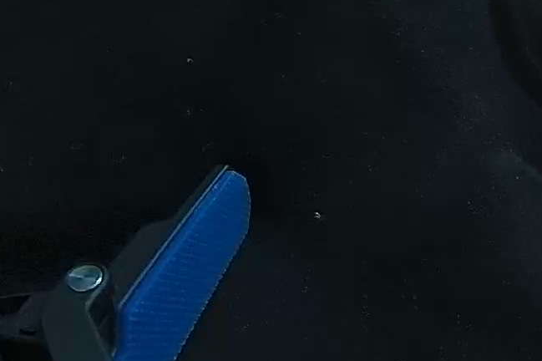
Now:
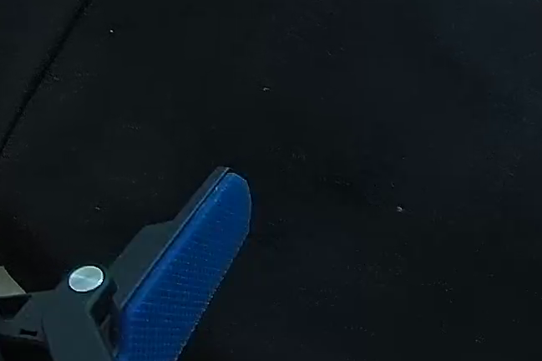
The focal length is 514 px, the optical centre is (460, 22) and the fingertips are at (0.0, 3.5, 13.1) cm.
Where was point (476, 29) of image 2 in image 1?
[420, 6]
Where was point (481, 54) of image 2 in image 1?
[422, 36]
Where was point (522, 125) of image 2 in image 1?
[453, 123]
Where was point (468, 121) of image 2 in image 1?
[403, 113]
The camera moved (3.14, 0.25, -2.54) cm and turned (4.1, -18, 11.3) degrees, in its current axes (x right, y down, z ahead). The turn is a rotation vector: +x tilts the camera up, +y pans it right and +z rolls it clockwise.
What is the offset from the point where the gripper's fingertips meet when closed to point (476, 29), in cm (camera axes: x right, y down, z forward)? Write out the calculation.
Same point in image 1: (420, 6)
Lens distortion: small
With the camera's turn undone = (420, 6) rotated by (-4.1, 18, -11.3) degrees = (584, 35)
Disparity in x = 584 − 476 = 108 px
Pixels from centre = 584 − 460 = 124 px
Depth = (focal length × move right − pixels from centre × move ahead) / disparity = (514 × 3.14 − 124 × (-2.54)) / 108 = (1613.96 − (-314.96)) / 108 = 1928.92 / 108 = 17.9 cm
Right of the camera = (x − centre x) × depth / focal length = (476 − 460) × 17.9 / 514 = 0.6 cm
Down from the camera = (y − centre y) × depth / focal length = (29 − 22) × 17.9 / 514 = 0.2 cm
From the fingertips = (right, down, depth) − fingertips = (0.6, 0.2, 17.9) − (0.0, 3.5, 13.1) = (0.6, -3.3, 4.8) cm
Between the fingers? no
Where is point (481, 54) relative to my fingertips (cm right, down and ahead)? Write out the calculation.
Same point in image 1: (422, 36)
Lens distortion: small
With the camera's turn undone = (422, 36) rotated by (-4.1, 18, -11.3) degrees = (593, 65)
Disparity in x = 593 − 481 = 112 px
Pixels from centre = 593 − 460 = 133 px
Depth = (focal length × move right − pixels from centre × move ahead) / disparity = (514 × 3.14 − 133 × (-2.54)) / 112 = (1613.96 − (-337.82)) / 112 = 1951.78 / 112 = 17.4 cm
Right of the camera = (x − centre x) × depth / focal length = (481 − 460) × 17.4 / 514 = 0.7 cm
Down from the camera = (y − centre y) × depth / focal length = (54 − 22) × 17.4 / 514 = 1.1 cm
From the fingertips = (right, down, depth) − fingertips = (0.7, 1.1, 17.4) − (0.0, 3.5, 13.1) = (0.7, -2.4, 4.3) cm
Between the fingers? no
